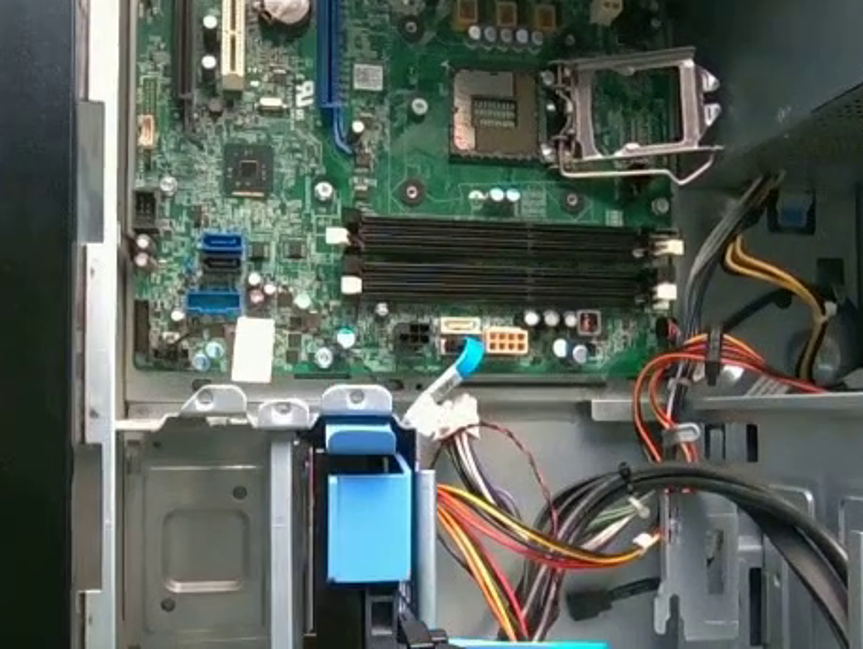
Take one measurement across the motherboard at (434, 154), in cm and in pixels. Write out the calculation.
Actual size ≈ 21.3 cm
Opposite edges: (134, 154), (632, 154)
Size in pixels = 632 - 134 = 498 px
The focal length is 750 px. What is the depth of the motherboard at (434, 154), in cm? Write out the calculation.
Depth = focal length · actual size / size in pixels = 750 · 21.3 / 498 = 32.1 cm
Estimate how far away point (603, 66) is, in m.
0.33
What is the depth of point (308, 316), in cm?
31.7
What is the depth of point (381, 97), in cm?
32.7
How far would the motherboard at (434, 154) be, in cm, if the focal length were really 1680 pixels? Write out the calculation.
Depth = focal length · actual size / size in pixels = 1680 · 21.3 / 498 = 71.9 cm
